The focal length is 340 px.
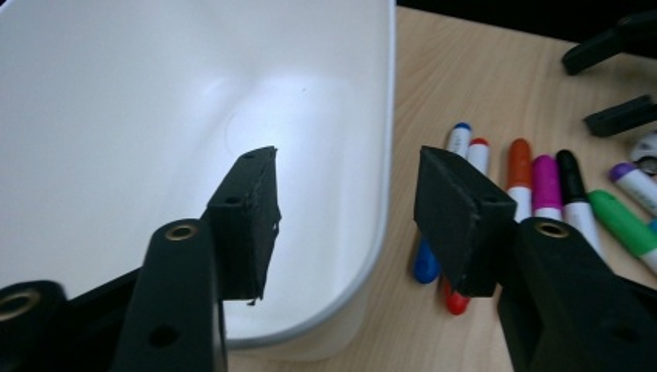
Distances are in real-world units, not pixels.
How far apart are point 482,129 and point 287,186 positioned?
16.9cm

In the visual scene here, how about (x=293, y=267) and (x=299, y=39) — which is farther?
(x=299, y=39)

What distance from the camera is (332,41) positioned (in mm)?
289

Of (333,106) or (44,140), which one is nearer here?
(44,140)

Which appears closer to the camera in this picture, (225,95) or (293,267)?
(293,267)

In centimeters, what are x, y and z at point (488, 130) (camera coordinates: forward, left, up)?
(28.0, -13.4, 4.6)

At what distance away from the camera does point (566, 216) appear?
0.23 m

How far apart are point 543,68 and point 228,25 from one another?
0.29 metres

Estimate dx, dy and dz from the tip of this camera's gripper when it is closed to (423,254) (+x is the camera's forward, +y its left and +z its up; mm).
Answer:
(109, -56, -49)

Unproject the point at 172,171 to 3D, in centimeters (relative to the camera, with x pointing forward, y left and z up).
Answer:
(27.4, 12.8, 1.2)

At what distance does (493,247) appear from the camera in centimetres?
8.1

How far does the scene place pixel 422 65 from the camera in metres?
0.32

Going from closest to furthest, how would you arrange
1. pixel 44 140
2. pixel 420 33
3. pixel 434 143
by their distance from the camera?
pixel 44 140 → pixel 434 143 → pixel 420 33

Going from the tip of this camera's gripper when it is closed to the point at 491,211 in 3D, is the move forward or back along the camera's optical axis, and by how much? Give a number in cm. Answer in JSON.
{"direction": "back", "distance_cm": 3.0}

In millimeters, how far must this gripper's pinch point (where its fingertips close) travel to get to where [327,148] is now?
177

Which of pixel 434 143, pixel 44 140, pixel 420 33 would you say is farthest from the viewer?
pixel 420 33

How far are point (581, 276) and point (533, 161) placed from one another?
0.716 feet

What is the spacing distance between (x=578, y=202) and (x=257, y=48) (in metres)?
0.28

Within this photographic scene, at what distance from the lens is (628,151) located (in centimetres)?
26.0

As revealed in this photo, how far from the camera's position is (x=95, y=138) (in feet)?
0.78

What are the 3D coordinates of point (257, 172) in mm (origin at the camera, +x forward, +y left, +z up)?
(92, 19, 4)

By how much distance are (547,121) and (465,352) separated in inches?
7.93

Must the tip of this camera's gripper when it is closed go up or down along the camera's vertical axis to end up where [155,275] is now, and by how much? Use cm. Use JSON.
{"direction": "down", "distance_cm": 2.1}

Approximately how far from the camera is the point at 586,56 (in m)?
0.29

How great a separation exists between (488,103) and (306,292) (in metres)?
0.22

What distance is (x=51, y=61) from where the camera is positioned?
0.22 m

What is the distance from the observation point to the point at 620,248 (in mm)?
223
